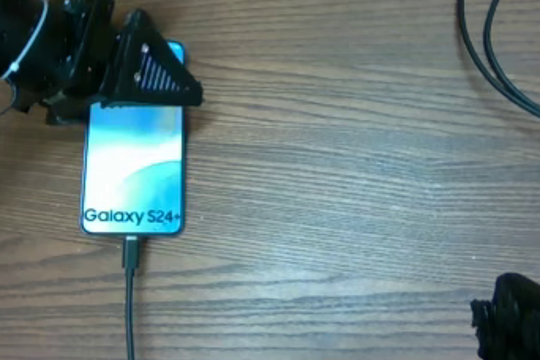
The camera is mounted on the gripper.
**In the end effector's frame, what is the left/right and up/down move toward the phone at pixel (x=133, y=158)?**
It's 0.086 meters to the left and 0.126 meters down.

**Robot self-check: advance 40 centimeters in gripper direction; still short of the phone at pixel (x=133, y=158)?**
No.

